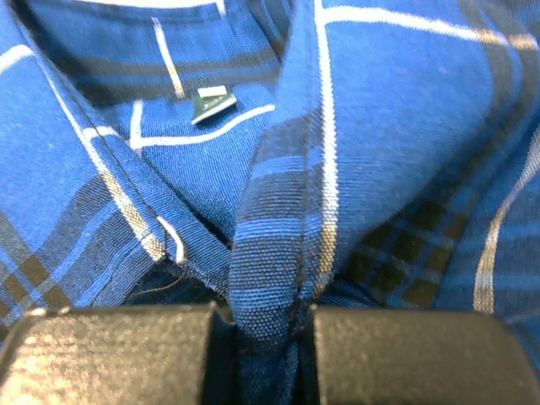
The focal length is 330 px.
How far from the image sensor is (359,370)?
3.1cm

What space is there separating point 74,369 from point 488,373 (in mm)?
39

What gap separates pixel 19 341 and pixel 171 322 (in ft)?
0.048

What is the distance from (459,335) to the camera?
0.032 metres

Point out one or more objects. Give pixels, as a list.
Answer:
- dark blue plaid shirt (405, 110)

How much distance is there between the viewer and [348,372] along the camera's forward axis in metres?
0.032

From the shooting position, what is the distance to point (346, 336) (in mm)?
33

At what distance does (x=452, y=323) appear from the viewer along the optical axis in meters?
0.033

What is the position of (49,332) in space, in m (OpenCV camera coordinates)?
(-0.023, 0.013, 0.033)

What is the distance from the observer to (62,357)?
0.031 metres

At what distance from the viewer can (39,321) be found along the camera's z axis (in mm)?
34

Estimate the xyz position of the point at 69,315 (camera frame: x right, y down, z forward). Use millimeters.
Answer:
(-21, 11, 34)

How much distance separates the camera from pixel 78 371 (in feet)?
0.100

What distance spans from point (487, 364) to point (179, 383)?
0.097 ft
